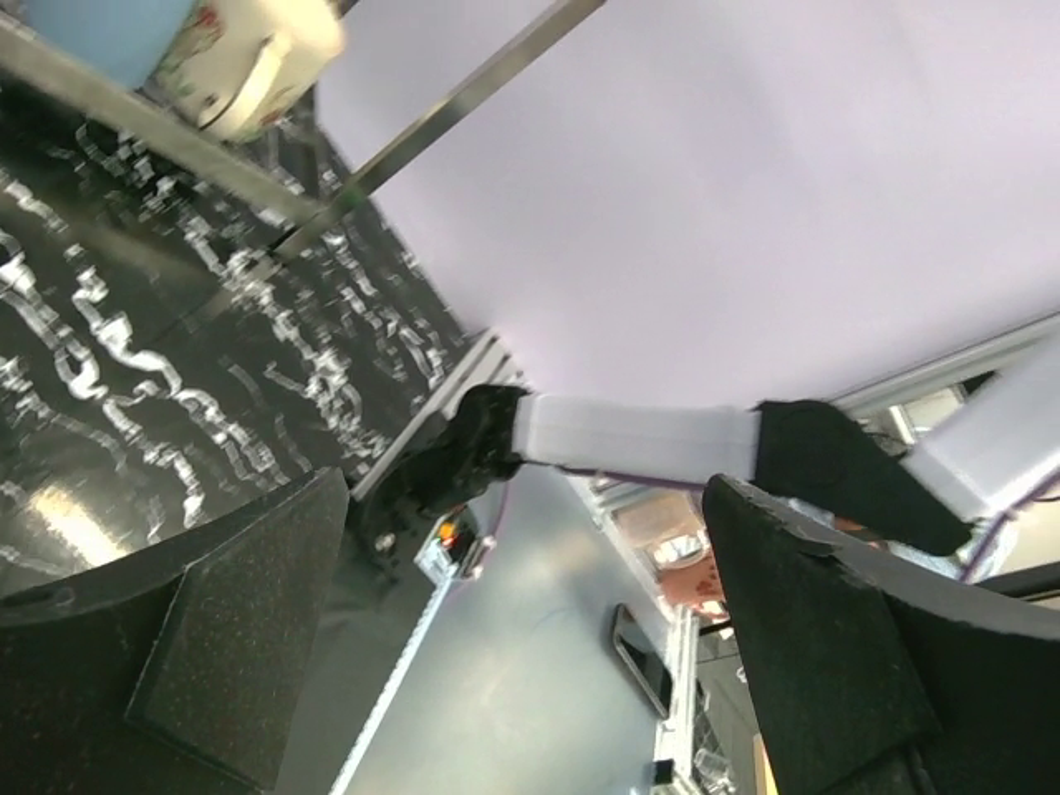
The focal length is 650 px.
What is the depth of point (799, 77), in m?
0.648
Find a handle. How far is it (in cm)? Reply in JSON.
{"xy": [234, 116], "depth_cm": 46.5}
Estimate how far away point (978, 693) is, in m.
0.060
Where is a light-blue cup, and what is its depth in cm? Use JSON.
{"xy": [123, 37], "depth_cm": 41.8}
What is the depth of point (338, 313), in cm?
63.2
